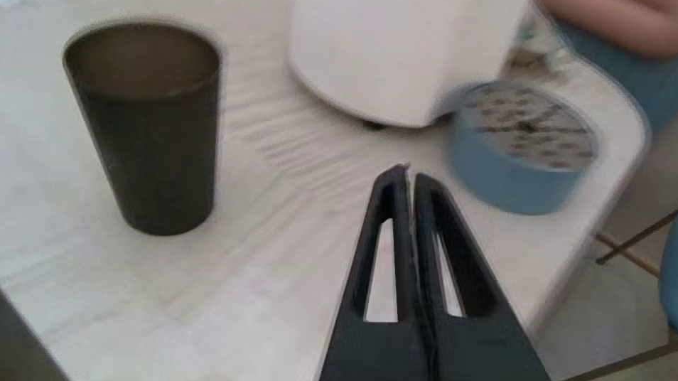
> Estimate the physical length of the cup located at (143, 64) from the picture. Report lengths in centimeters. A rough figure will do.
13 centimeters
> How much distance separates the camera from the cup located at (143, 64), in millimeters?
285 millimeters
